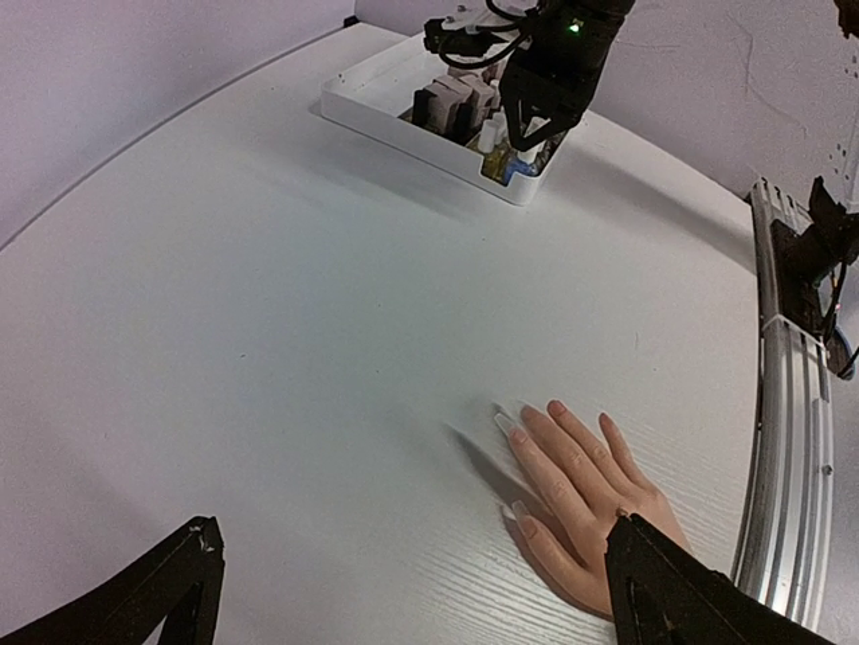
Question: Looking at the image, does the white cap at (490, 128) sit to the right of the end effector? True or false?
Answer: true

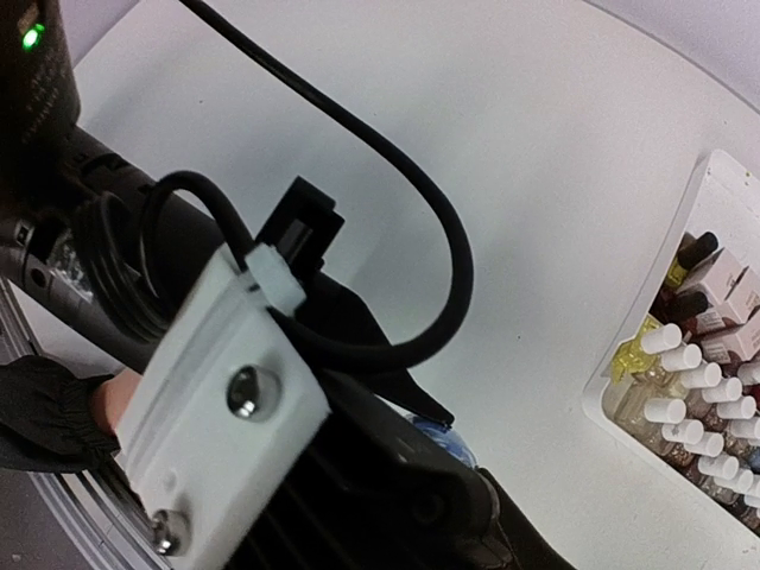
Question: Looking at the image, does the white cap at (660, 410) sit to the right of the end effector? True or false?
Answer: true

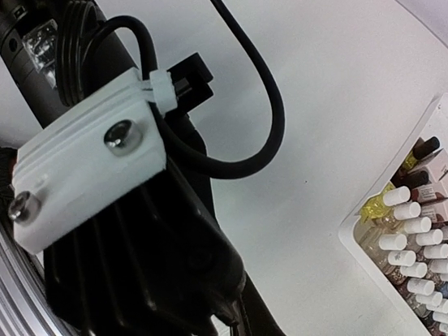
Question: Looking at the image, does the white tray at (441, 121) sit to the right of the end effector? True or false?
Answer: true

